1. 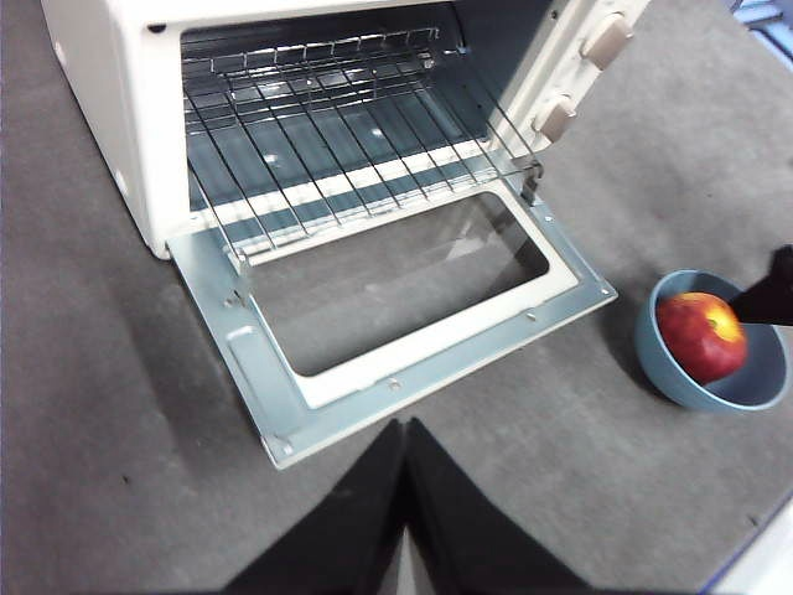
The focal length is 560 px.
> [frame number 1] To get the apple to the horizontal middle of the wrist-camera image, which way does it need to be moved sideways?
left
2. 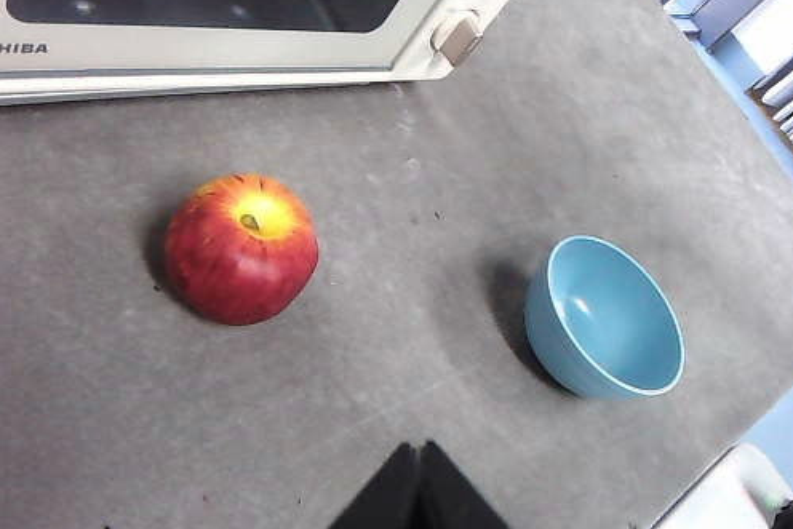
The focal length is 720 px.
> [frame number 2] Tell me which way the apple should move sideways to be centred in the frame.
right
